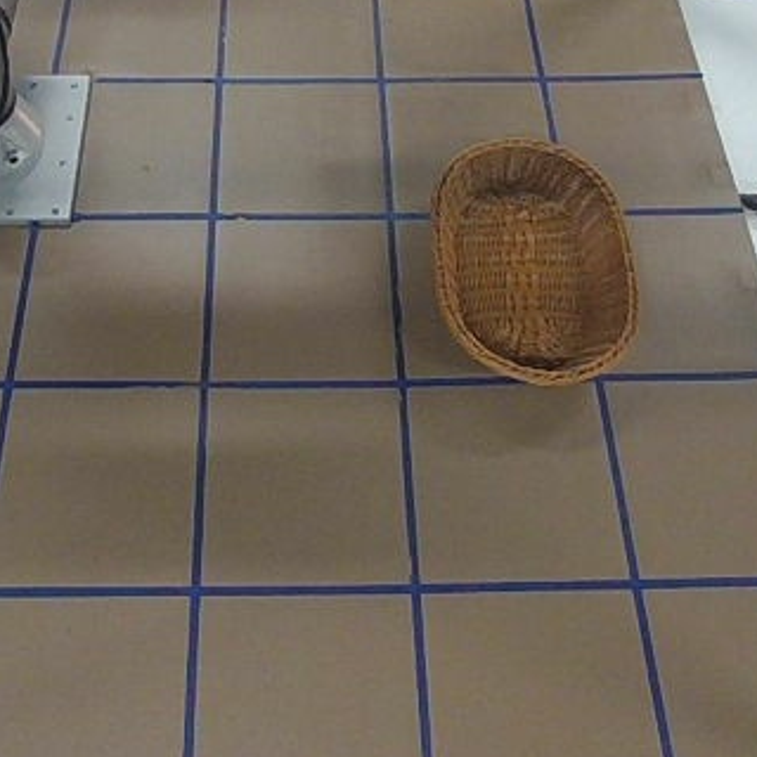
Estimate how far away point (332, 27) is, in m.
1.354
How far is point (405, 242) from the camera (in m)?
1.160
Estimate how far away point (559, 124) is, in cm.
125.8
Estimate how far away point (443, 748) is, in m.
0.870
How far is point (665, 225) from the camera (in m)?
1.165
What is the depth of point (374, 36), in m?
1.346
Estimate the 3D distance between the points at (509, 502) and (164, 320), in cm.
47.0
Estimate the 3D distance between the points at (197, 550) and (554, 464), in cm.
42.0
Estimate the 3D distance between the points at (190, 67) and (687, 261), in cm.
75.2
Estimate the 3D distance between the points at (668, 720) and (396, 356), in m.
0.473
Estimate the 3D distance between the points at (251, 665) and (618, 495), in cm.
44.9
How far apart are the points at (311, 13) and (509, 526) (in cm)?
82.1
